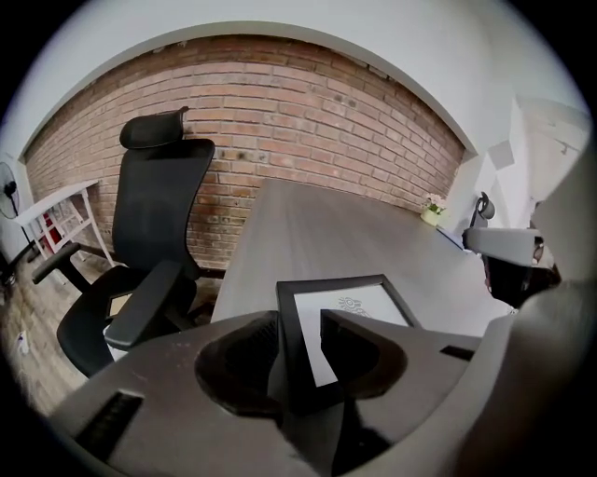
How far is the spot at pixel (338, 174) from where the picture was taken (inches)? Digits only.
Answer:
27.1
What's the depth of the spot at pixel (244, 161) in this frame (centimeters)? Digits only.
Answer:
59.3
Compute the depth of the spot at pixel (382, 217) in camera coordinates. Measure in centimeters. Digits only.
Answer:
49.7
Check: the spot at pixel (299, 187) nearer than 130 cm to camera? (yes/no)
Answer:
yes
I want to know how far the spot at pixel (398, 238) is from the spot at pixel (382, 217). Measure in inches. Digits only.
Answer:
7.0
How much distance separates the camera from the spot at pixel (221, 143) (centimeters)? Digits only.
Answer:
52.5
